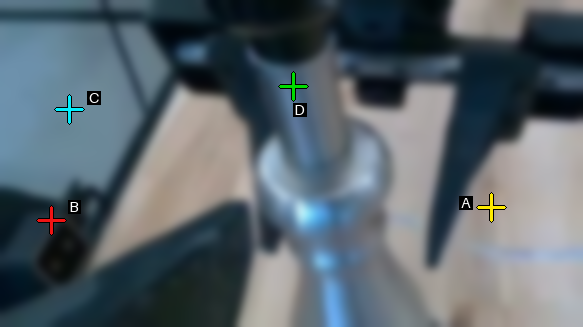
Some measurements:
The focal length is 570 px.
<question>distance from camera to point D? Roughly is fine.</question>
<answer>Around 5 inches.</answer>
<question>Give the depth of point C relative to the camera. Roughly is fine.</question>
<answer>Around 76 inches.</answer>
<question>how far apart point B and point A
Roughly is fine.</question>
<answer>Around 13 inches.</answer>
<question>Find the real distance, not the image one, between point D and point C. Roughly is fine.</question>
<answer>Around 75 inches.</answer>
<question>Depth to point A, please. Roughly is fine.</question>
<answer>Around 17 inches.</answer>
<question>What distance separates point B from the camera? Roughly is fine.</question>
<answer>Around 18 inches.</answer>
